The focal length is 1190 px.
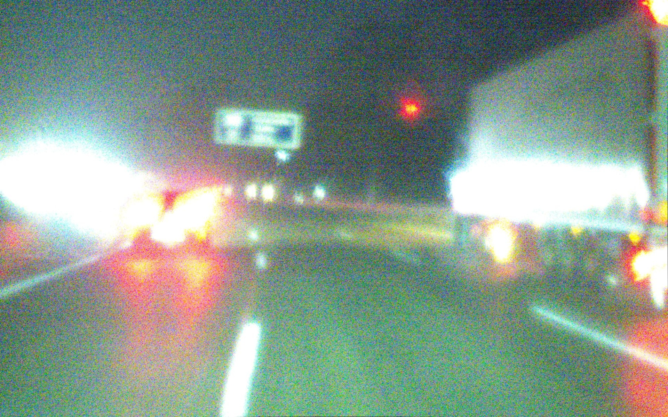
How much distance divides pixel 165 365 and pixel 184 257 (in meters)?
17.4

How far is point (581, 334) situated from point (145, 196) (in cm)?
1633

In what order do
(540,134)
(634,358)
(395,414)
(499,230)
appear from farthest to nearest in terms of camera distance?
(499,230)
(540,134)
(634,358)
(395,414)

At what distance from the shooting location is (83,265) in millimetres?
25372

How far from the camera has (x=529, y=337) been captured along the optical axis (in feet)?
41.8

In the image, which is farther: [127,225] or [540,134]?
[127,225]

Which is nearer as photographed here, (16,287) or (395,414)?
(395,414)

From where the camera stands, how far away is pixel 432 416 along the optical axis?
829 centimetres

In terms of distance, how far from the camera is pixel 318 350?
11.8 m

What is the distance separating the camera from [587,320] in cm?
1397

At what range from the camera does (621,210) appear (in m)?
14.2

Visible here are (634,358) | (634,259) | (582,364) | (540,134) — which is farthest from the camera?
(540,134)

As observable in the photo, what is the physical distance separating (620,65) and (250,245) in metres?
13.1

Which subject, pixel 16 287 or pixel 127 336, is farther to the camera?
pixel 16 287

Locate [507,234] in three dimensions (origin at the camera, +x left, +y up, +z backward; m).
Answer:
(-3.67, -0.63, -24.90)

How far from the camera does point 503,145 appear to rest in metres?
25.3

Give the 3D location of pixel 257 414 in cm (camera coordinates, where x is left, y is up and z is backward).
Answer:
(51, -145, -830)

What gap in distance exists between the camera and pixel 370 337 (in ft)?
42.0

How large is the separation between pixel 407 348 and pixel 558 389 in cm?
284

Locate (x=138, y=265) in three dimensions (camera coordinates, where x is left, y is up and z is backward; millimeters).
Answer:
(4498, -1417, -27720)

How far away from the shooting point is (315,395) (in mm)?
9068

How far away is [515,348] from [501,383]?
2.53 m

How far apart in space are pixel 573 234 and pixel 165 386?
11248 millimetres
